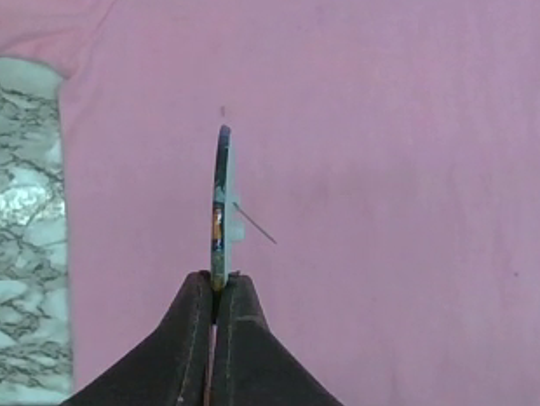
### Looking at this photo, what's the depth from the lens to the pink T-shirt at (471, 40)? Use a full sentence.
The camera is separated from the pink T-shirt at (471, 40) by 14.7 inches.

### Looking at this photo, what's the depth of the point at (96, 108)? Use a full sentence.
The camera is separated from the point at (96, 108) by 12.9 inches.

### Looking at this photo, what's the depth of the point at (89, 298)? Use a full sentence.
The camera is separated from the point at (89, 298) by 12.8 inches.

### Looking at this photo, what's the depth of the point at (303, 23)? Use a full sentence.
The camera is separated from the point at (303, 23) by 13.8 inches.

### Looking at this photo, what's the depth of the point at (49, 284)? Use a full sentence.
The camera is separated from the point at (49, 284) by 12.7 inches.

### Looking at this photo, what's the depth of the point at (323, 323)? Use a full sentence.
The camera is separated from the point at (323, 323) by 13.8 inches.

